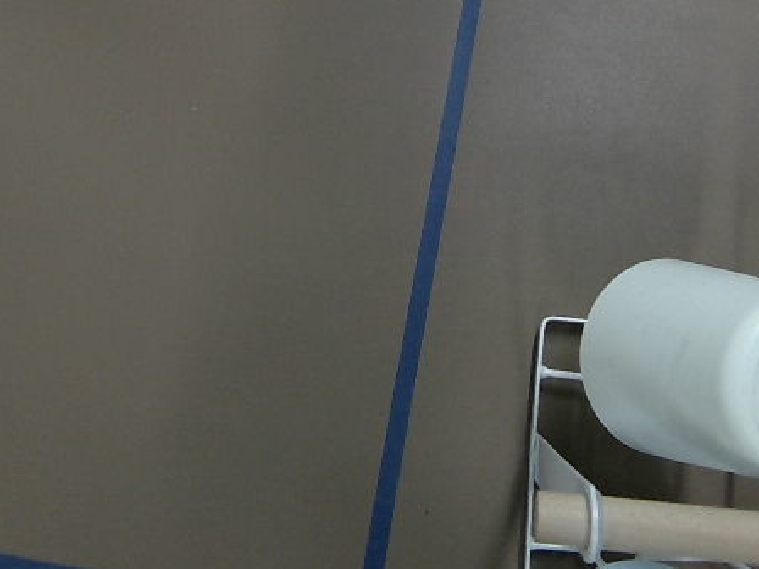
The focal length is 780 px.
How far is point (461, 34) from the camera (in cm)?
43.0
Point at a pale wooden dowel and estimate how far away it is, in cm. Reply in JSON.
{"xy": [646, 529], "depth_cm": 20.9}
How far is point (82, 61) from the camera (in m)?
0.433
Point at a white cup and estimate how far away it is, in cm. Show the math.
Position in the image: (722, 370)
Opposite edges: (710, 466), (753, 278)
Apparent span = √((753 − 710)² + (466 − 278)²) = 193 px
Real span ≈ 6.1 cm
Distance = focal length × real span ÷ apparent span = 780 × 6.1 ÷ 193 = 24.7 cm
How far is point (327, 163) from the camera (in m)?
0.416
